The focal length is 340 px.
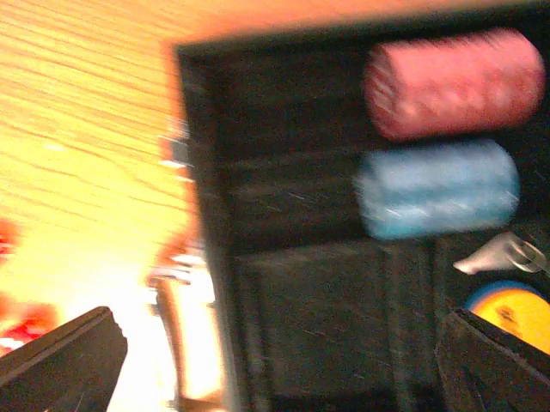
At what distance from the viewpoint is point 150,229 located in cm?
18.2

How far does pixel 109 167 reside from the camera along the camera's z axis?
7.00 inches

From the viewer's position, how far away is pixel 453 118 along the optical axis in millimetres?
138

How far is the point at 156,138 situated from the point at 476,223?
0.16 meters

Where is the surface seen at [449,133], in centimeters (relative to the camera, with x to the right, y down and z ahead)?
(7.6, -3.2, 14.7)

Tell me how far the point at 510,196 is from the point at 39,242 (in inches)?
9.11

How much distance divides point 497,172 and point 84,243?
20.3 cm

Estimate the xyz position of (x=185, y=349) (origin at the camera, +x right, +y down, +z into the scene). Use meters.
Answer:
(-0.051, 0.082, 0.189)

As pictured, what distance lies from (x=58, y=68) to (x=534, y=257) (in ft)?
0.88

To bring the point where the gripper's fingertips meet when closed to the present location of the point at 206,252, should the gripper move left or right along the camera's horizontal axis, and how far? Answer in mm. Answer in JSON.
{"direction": "left", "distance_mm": 32}

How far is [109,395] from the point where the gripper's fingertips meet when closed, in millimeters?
48

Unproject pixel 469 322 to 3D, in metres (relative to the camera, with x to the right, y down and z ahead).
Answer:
(0.046, 0.028, 0.079)

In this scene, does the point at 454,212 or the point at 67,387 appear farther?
the point at 454,212

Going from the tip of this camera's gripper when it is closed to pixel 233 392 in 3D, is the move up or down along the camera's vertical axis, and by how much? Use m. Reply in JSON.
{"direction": "down", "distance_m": 0.056}

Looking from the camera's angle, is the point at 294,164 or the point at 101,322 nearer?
the point at 101,322

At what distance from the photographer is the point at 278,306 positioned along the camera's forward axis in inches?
7.02

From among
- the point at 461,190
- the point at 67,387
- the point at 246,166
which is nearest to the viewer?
the point at 67,387

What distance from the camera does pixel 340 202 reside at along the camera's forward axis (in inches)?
6.74

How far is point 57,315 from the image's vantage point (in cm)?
18.7

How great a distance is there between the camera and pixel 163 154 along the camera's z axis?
0.581 feet

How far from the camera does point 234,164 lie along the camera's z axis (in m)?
0.17

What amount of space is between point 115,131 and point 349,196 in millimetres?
126

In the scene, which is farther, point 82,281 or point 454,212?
point 82,281

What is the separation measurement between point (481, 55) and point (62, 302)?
23.6 centimetres

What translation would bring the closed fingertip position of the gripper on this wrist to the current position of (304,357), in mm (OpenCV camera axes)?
(15, 49, 86)

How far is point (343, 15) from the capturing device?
169 mm

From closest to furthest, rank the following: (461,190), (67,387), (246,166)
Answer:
(67,387), (461,190), (246,166)
